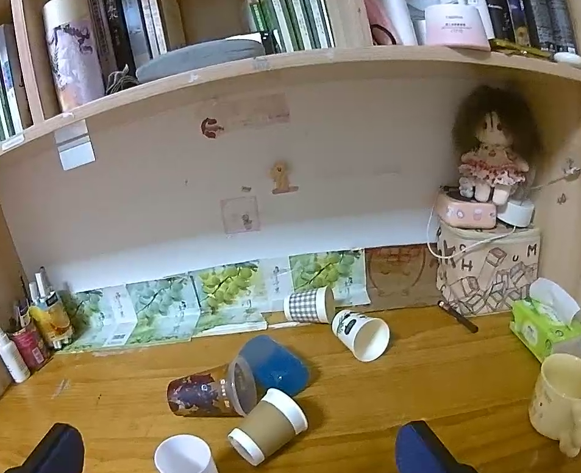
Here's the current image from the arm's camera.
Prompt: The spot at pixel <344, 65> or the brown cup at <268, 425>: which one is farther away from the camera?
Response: The spot at pixel <344, 65>.

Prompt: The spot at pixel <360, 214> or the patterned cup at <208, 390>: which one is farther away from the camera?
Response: The spot at pixel <360, 214>.

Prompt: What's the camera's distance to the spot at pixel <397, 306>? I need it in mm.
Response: 730 mm.

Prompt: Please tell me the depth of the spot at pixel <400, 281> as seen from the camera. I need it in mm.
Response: 788 mm.

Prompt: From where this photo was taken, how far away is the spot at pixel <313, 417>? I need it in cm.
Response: 47 cm.

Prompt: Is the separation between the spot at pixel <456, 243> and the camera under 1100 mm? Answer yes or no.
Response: Yes.

